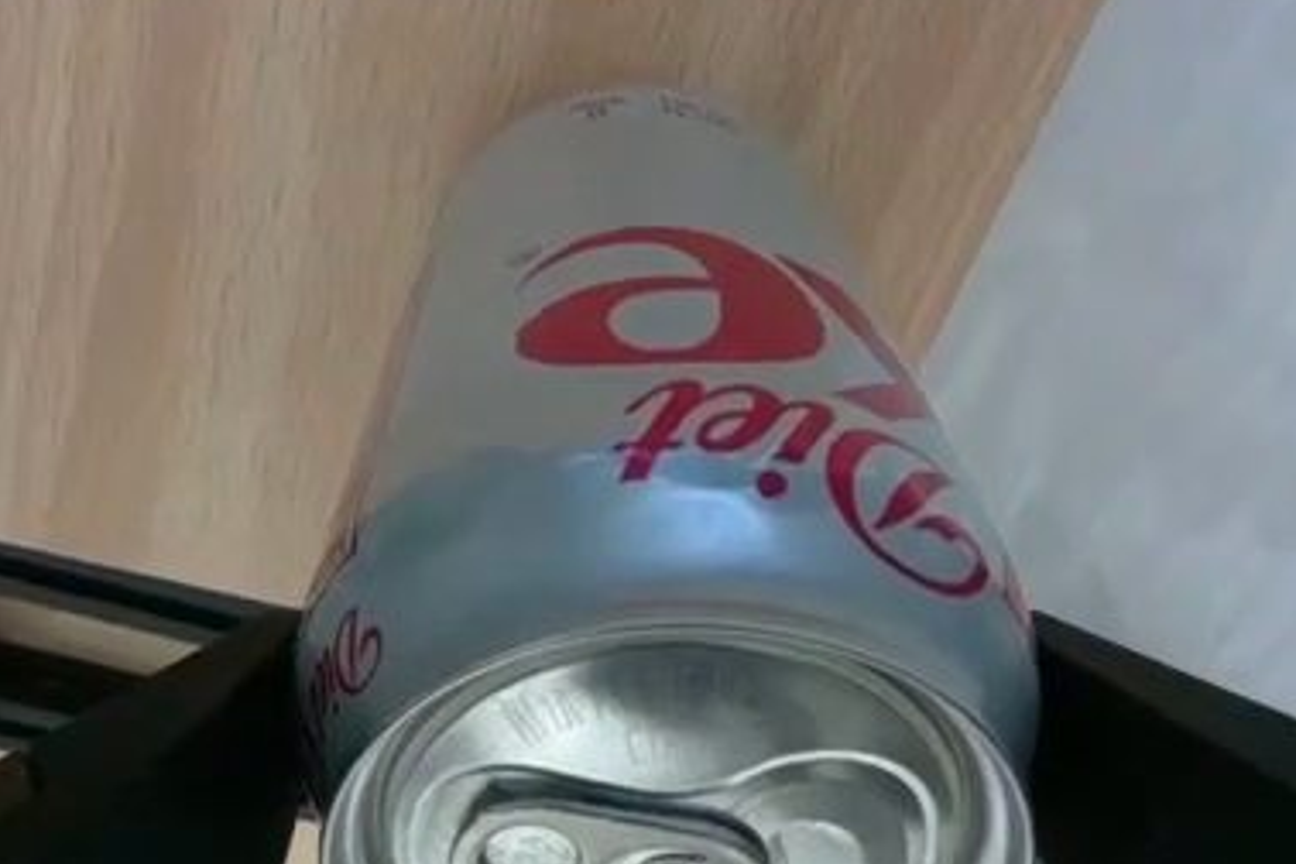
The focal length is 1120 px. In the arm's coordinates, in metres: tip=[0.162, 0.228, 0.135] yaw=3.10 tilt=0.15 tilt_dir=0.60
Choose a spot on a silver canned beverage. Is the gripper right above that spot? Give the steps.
Silver canned beverage: pixel (666, 677)
Spot straight below the gripper: (654, 663)
Offset right in the image: about 0.001 m
Offset up in the image: about 0.017 m
Image right, in the arm's axes = (cos(yaw), sin(yaw)) = (cos(3.10), sin(3.10)) = (-0.999, 0.042)
Image up, in the arm's axes = (-sin(yaw), cos(yaw)) = (-0.042, -0.999)
Move = offset right * image right + offset up * image up = 0.001 * (-0.999, 0.042) + 0.017 * (-0.042, -0.999) = (-0.002, -0.017) m
New position = tip + move = (0.162, 0.228) + (-0.002, -0.017) = (0.160, 0.211) m
Distance to move = sqrt((-0.002)^2 + (-0.017)^2) = 0.017 m
Lined up (within 0.02 m)? 0.017 < 0.02, so yes
